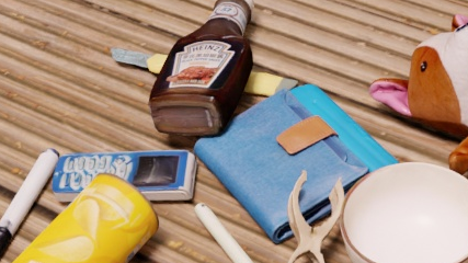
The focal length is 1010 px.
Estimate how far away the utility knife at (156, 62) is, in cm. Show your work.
Opposite edges: (110, 54), (296, 86)
Physical span across the view ~ 18.3 cm
Apparent span = sqrt((296 - 110)**2 + (86 - 54)**2) = 189 px
Depth = focal length * physical span / apparent span = 1010 * 18.3 / 189 = 97.8 cm
